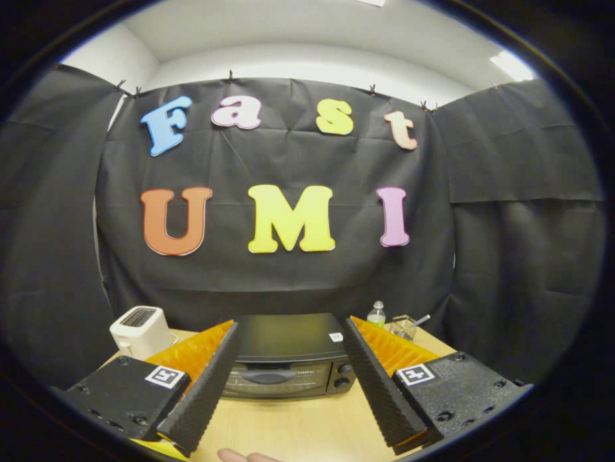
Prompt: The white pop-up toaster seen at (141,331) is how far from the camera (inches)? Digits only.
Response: 14.8

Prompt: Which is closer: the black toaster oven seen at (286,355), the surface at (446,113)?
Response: black toaster oven seen at (286,355)

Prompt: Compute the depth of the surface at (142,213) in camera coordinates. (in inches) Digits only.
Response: 27.2

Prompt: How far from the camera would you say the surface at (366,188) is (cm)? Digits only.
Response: 90.6

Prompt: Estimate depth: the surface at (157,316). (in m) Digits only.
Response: 0.479

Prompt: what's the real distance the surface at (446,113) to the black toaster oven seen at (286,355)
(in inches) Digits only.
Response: 61.3

